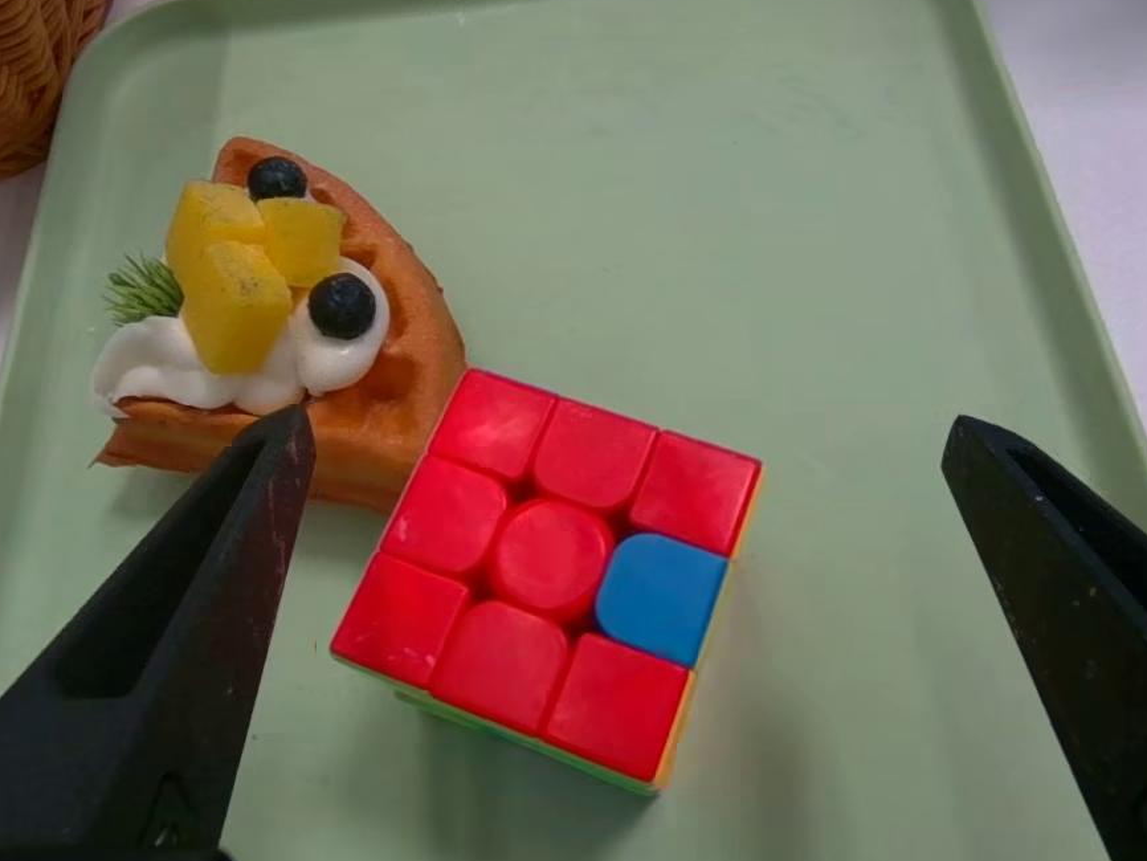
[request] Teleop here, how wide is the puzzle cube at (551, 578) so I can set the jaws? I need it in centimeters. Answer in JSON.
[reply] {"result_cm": 5.6}
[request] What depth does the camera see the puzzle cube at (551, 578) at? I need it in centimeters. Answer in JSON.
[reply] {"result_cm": 13.8}
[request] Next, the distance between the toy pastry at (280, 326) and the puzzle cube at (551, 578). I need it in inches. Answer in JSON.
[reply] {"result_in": 3.1}
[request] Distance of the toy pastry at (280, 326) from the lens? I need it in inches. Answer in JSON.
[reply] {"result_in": 6.7}
